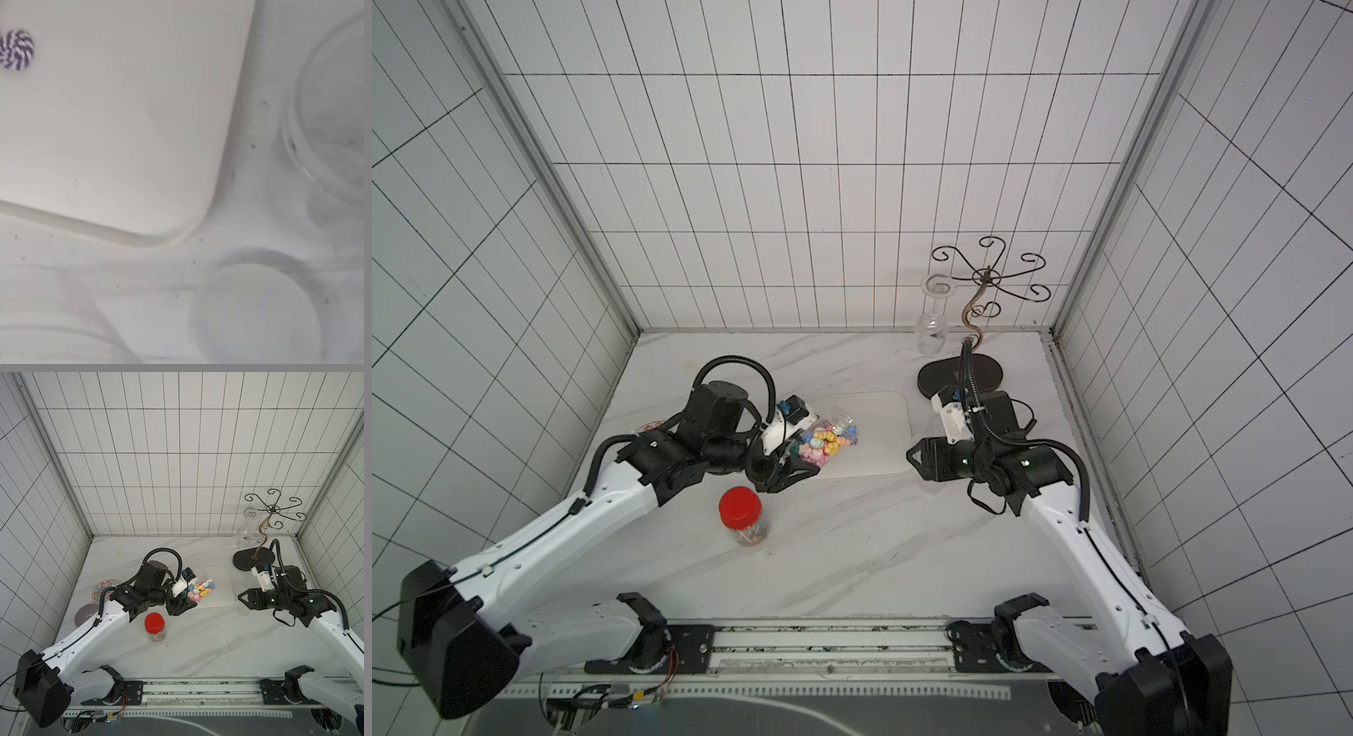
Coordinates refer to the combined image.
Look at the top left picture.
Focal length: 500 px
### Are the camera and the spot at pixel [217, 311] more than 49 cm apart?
No.

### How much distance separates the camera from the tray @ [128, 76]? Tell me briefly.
Approximately 29.0 cm.

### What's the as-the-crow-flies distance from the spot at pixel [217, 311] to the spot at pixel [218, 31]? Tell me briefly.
Estimated: 13.8 cm.

